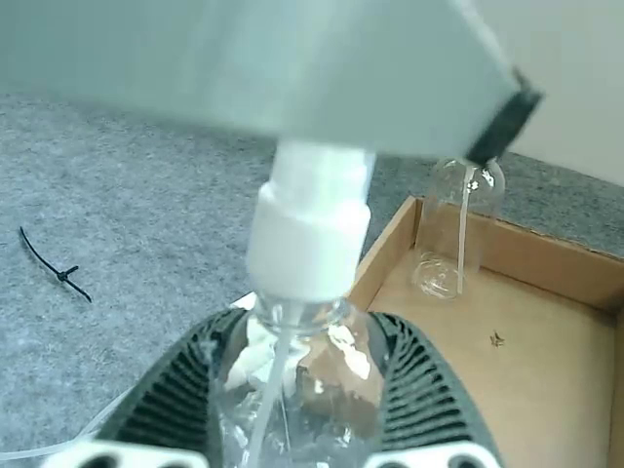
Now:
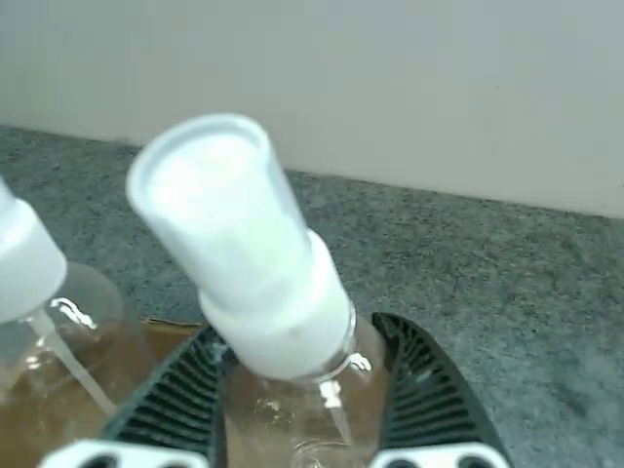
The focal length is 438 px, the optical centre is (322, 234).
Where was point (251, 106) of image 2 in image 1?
hidden
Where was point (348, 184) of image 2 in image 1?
[578, 176]
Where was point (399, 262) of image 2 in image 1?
[615, 233]
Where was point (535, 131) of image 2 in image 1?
out of view
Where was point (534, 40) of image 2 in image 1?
out of view
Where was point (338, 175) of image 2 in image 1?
[569, 169]
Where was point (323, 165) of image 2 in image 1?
[559, 158]
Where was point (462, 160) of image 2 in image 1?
out of view
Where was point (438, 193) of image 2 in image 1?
out of view
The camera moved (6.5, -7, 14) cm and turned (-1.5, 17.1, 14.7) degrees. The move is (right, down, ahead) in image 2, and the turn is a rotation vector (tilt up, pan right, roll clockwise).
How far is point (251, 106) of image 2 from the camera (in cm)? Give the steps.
Match in image 1: hidden, so can't triangulate
Depth ≈ 29.4 cm
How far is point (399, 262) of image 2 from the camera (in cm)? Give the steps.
Match in image 1: (615, 233)
Lens distortion: small
Without the rotation = (615, 233) rotated by (1.5, -17.1, -14.7) degrees = (445, 173)
Shift in y = 173 − 262 = -89 px
Pixels from centre = 173 − 234 = -61 px
Depth = (focal length × move down − pixels from centre × move ahead) / shift = (438 × (-7) − (-61) × 14) / (-89) = (-3066 − (-854)) / (-89) = -2212 / (-89) = 24.9 cm
